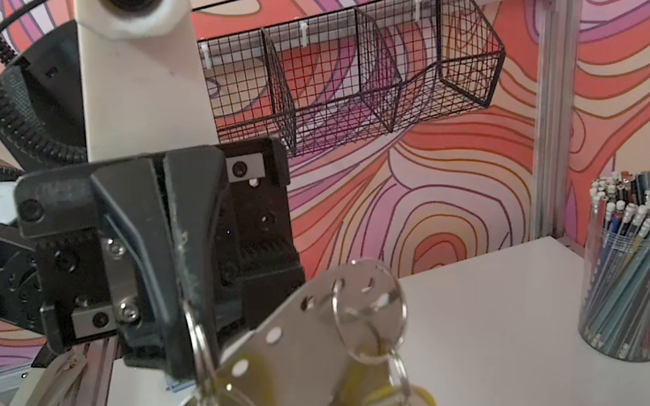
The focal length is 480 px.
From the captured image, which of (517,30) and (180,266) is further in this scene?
(517,30)

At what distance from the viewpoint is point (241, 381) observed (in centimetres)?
10.3

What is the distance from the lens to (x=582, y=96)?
29.53 inches

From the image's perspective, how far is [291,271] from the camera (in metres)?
0.19

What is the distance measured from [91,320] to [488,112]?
0.70 metres

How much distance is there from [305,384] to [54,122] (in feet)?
0.60

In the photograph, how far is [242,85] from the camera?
0.62 meters

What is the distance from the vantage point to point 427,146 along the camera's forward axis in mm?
761

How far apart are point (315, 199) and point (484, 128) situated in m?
0.28

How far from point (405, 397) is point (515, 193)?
787 millimetres

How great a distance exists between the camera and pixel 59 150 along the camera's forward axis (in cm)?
22.1

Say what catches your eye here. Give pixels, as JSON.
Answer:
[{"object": "wire ring", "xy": [367, 309]}]

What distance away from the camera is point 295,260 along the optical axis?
195 millimetres

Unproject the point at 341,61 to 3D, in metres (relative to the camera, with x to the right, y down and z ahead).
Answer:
(0.017, -0.180, 0.658)

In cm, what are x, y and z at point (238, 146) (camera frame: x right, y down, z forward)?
(-3.7, -2.2, 19.5)

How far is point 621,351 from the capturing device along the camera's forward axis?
1.940ft

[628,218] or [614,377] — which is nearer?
[628,218]

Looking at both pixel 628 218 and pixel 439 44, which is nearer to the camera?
pixel 628 218
